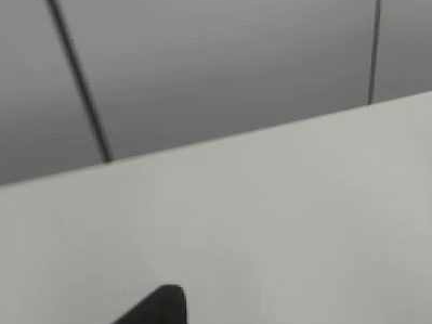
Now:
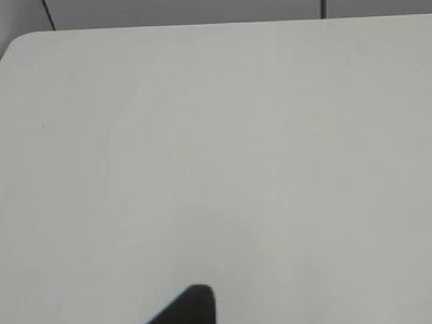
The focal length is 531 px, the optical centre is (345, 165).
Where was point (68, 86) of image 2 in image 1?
out of view
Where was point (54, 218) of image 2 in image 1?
out of view
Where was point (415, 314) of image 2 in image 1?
out of view
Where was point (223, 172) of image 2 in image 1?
out of view
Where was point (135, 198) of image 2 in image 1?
out of view
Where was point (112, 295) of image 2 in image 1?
out of view
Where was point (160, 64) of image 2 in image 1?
out of view
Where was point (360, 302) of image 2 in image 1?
out of view
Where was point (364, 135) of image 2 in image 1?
out of view
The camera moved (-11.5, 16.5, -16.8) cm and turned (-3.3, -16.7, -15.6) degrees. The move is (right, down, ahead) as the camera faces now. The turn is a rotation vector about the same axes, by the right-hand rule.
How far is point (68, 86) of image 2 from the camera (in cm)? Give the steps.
In image 1: out of view, so can't triangulate
Depth ≈ 52.8 cm
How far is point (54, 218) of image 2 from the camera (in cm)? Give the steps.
In image 1: out of view, so can't triangulate
Depth ≈ 40.9 cm
